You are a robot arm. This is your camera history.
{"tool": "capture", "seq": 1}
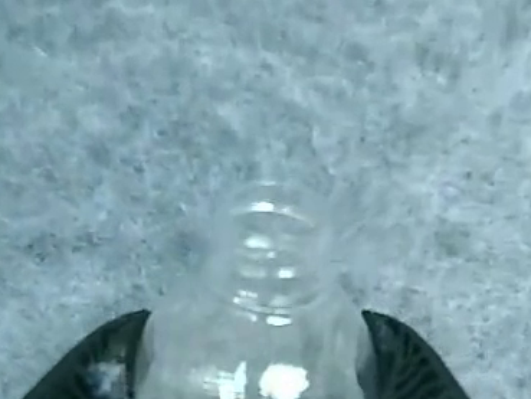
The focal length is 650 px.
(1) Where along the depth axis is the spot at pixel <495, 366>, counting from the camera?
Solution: About 0.134 m
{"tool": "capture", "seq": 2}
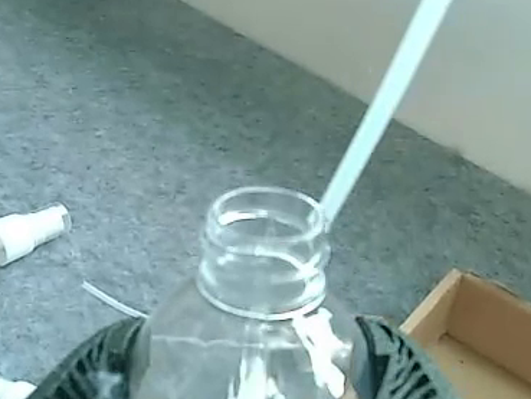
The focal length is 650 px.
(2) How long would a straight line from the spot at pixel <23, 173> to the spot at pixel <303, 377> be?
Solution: About 0.333 m
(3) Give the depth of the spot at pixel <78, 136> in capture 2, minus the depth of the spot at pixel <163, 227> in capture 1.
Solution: 0.313 m
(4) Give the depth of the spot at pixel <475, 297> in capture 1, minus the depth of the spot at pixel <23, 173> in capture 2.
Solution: -0.268 m
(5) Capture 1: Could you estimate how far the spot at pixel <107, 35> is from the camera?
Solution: About 0.110 m
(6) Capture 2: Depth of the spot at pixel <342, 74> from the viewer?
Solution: About 0.564 m
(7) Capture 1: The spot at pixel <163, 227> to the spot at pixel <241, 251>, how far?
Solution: About 0.017 m
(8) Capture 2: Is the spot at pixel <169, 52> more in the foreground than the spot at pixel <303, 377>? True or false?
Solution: False
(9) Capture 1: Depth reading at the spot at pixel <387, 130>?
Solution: About 0.114 m
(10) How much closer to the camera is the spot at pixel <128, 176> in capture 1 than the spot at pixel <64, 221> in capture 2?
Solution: 0.235 m
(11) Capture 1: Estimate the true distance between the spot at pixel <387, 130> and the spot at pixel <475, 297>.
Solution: About 0.040 m
